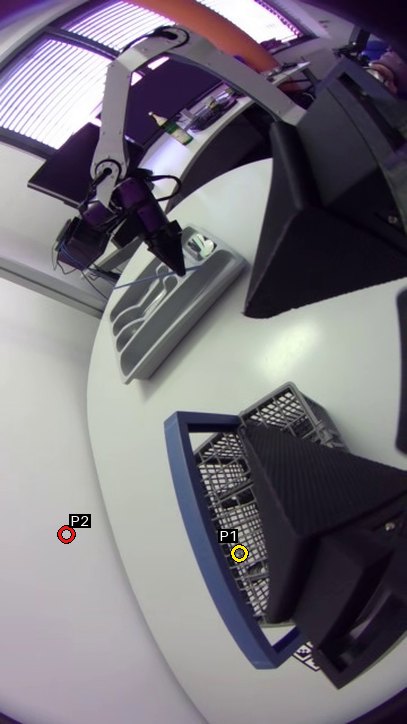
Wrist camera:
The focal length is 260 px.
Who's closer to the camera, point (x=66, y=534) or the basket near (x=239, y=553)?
basket near (x=239, y=553)
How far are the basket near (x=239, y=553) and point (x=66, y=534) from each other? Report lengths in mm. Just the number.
468
